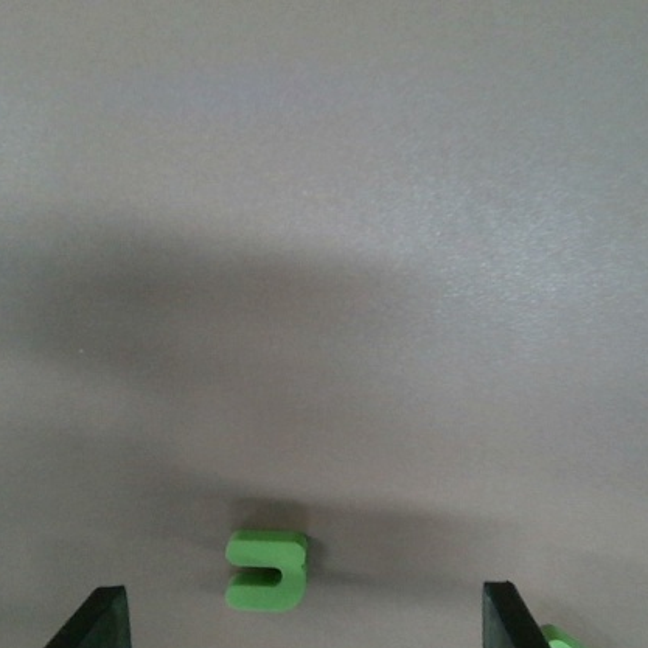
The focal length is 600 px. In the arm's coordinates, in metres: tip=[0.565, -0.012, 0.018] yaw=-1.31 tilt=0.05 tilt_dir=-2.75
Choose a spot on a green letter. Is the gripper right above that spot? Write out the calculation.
Green letter: at (268, 571)
Where the gripper would land: (310, 563)
Offset right in the picture ~ -0.014 m
Offset up in the picture ~ -0.007 m
Picture right, in the arm's axes = (cos(yaw), sin(yaw)) = (cos(-1.31), sin(-1.31)) = (0.258, -0.966)
Picture up, in the arm's axes = (-sin(yaw), cos(yaw)) = (0.966, 0.258)
Move = offset right * picture right + offset up * picture up = -0.014 * (0.258, -0.966) + (-0.007) * (0.966, 0.258) = (-0.010, 0.012) m
Target = tip + move = (0.565, -0.012) + (-0.010, 0.012) = (0.555, 0.000) m
Distance to move = sqrt((-0.010)**2 + 0.012**2) = 0.016 m
Lined up (within 0.02 m)? 0.016 < 0.02, so yes
